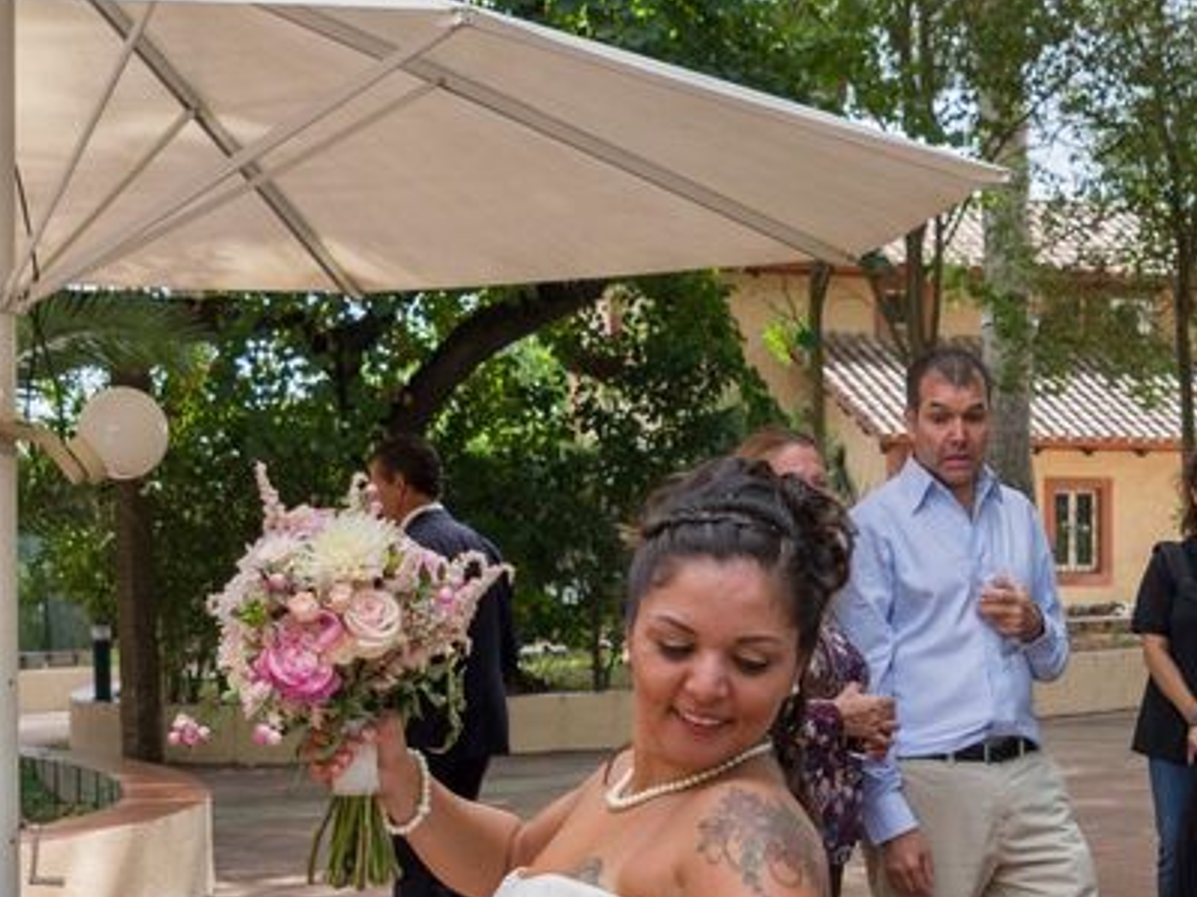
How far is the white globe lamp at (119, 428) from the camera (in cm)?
750.8
